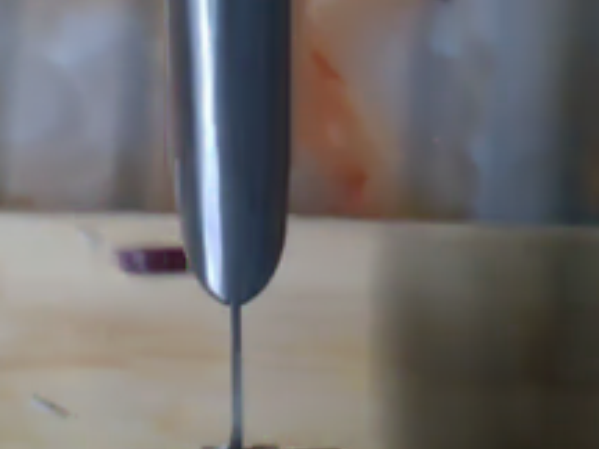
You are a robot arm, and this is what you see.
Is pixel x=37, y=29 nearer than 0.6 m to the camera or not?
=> Yes.
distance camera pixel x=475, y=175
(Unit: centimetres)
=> Depth: 33.9 cm.
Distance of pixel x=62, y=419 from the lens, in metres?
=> I'd estimate 0.330 m.
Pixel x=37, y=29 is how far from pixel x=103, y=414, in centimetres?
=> About 10.7 cm.
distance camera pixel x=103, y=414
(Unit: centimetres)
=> About 33.0 cm.
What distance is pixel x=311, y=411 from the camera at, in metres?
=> Estimated at 0.326 m.
